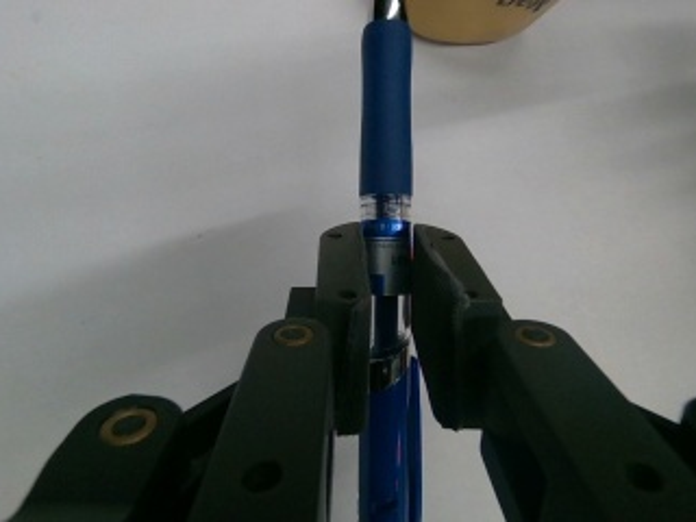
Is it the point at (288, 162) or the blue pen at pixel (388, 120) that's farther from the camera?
The point at (288, 162)
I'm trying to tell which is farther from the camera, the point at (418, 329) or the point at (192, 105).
The point at (192, 105)
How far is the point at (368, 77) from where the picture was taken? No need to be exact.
92 mm
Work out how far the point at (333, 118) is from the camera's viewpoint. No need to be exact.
166 mm
